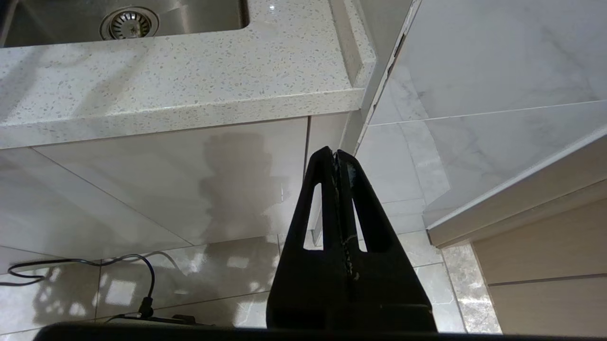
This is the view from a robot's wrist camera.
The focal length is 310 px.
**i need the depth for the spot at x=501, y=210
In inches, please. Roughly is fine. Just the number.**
25

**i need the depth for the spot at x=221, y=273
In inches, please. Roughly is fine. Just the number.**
38

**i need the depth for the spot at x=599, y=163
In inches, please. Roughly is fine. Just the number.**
17

